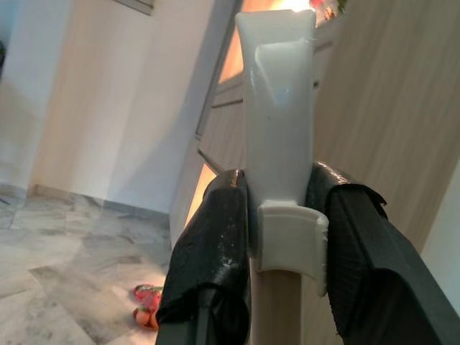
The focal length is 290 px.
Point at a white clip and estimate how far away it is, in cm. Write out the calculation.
Position in the image: (292, 230)
Edges: (258, 247), (326, 249)
Span in the image = √((326 - 258)² + (249 - 247)²) = 68 px
Real span ≈ 1.7 cm
Depth = focal length × real span / span in the image = 290 × 1.7 / 68 = 7.2 cm
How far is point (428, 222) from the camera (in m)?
0.797
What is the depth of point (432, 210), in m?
0.797
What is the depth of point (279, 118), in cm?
7.9
